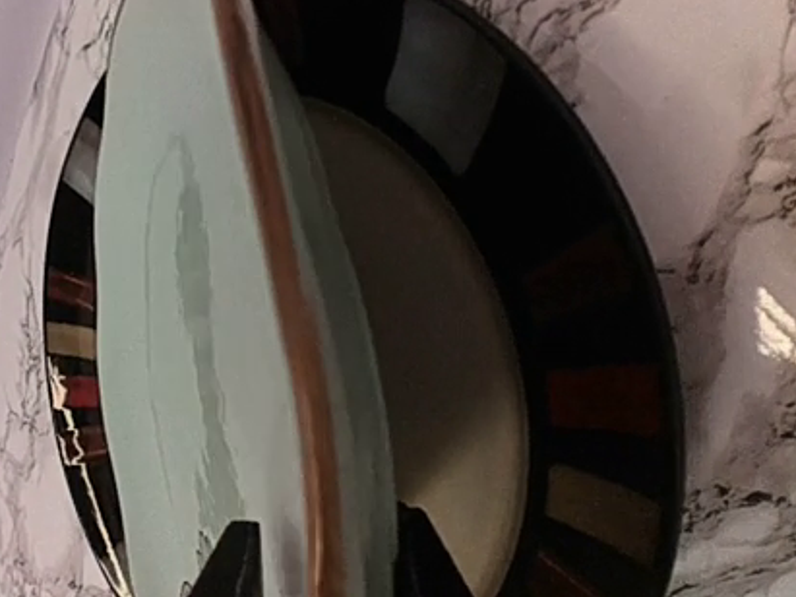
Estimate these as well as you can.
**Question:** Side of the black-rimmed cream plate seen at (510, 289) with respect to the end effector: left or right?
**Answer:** Right

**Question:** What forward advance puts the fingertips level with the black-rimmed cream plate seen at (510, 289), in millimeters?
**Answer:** 33 millimeters

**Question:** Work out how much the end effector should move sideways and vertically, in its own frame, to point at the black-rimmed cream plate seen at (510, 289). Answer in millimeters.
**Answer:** 34 millimeters to the right, then 26 millimeters up

